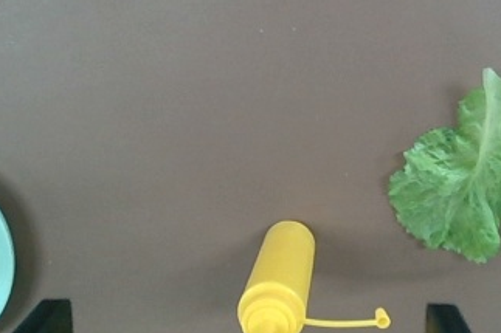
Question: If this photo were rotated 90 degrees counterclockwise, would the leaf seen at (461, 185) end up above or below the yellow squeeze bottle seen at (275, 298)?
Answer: above

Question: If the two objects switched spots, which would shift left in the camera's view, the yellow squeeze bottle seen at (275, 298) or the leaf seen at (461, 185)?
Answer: the leaf

